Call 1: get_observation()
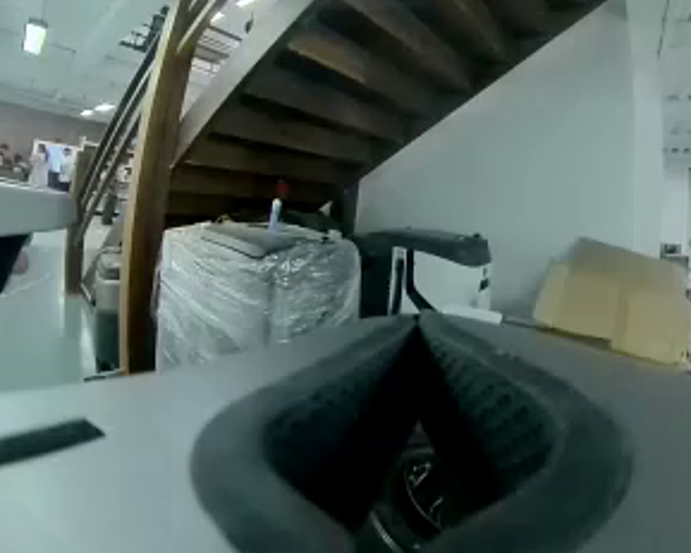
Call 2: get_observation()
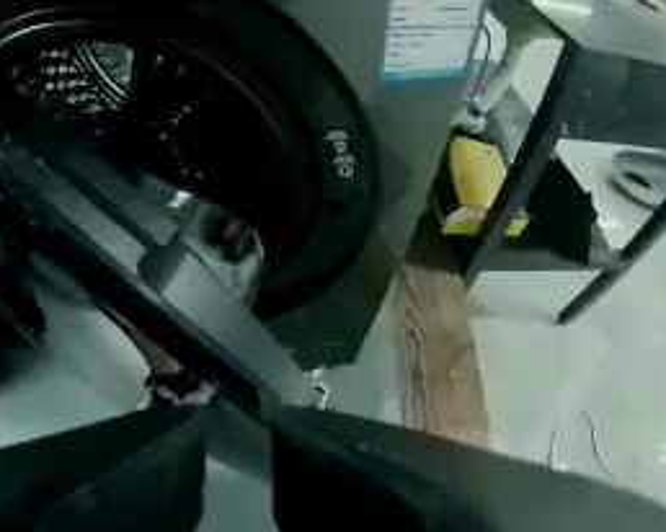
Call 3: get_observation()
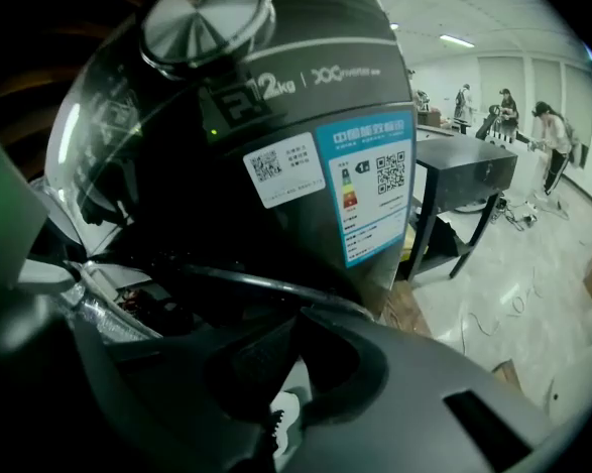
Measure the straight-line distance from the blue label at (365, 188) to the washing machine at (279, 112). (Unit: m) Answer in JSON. {"estimate_m": 0.07}
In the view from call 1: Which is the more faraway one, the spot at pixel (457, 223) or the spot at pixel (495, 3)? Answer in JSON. {"estimate": "spot at pixel (457, 223)"}
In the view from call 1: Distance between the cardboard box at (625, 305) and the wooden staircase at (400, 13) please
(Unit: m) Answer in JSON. {"estimate_m": 1.42}
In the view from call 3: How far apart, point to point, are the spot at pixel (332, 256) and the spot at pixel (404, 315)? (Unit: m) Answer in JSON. {"estimate_m": 0.67}
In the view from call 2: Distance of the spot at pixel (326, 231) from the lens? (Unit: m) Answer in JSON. {"estimate_m": 0.39}
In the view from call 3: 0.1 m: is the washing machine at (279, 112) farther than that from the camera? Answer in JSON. {"estimate": false}
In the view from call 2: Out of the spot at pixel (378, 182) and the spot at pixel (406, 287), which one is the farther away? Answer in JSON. {"estimate": "spot at pixel (406, 287)"}
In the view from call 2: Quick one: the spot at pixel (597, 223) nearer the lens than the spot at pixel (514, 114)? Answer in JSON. {"estimate": true}
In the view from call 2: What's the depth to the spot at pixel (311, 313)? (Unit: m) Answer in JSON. {"estimate_m": 0.54}
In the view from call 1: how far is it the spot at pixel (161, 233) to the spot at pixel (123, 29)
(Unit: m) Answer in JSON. {"estimate_m": 2.47}
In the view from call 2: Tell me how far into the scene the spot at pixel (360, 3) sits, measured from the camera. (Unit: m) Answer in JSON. {"estimate_m": 0.20}
